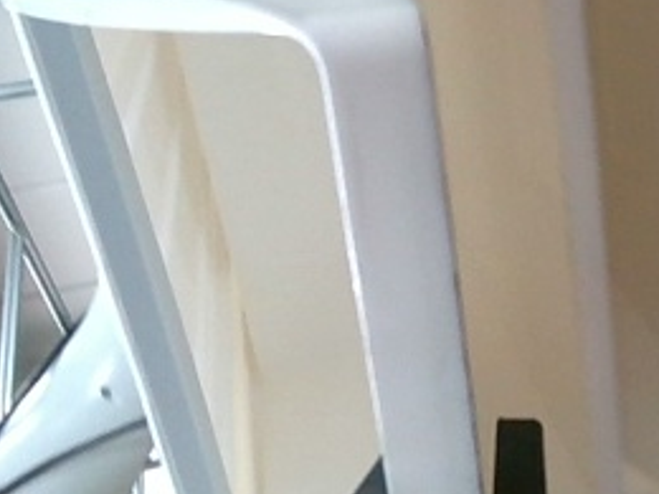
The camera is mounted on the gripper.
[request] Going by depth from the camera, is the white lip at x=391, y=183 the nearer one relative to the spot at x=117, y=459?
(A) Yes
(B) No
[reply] A
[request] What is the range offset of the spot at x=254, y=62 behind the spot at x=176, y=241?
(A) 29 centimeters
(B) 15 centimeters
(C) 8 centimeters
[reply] C
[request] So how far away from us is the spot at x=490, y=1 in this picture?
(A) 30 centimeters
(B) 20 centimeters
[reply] A
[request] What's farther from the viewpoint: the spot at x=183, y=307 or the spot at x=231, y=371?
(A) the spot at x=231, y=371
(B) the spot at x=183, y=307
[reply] A
